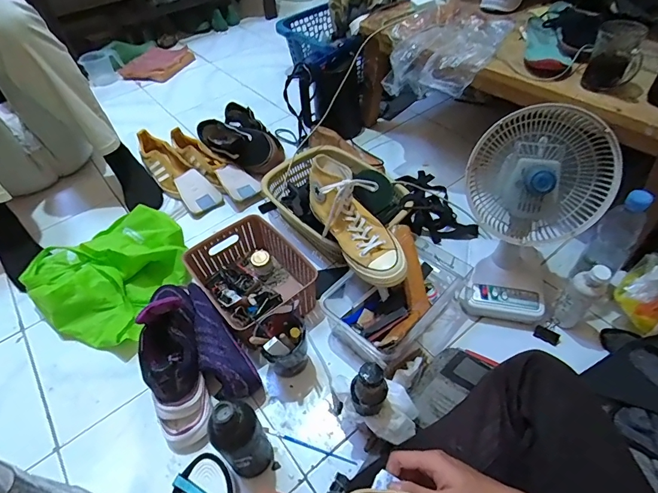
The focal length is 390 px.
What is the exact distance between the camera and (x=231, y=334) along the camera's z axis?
2.317ft

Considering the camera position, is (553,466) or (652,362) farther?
(652,362)

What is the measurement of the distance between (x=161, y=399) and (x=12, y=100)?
2.720 ft

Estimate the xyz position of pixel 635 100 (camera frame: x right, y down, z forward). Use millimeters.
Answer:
(514, -244, 657)

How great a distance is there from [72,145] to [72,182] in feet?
0.588

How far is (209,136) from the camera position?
1.116 m

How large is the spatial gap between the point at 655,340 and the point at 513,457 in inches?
15.56

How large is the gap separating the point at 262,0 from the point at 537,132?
5.493 feet

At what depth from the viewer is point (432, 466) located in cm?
43.1

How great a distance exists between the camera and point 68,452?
65.5cm

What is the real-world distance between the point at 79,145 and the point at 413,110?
0.972 meters

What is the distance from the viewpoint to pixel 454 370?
24.93 inches

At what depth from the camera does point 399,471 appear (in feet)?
1.451

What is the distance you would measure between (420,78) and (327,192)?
39.0 cm

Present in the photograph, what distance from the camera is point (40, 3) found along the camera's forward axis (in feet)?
4.528

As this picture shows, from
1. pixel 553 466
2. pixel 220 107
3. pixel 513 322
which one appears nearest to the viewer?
pixel 553 466

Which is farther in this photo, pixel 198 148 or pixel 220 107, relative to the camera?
pixel 220 107

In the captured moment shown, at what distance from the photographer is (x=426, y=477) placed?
1.412 ft

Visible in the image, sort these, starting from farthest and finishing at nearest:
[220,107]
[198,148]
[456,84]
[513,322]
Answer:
[220,107]
[198,148]
[456,84]
[513,322]

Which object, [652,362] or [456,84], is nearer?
[652,362]

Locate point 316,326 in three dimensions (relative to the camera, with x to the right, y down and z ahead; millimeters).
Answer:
(-26, 161, 782)

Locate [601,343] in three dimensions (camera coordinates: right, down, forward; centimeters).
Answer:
(49.9, 17.8, 71.8)

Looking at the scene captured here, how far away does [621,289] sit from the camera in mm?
684
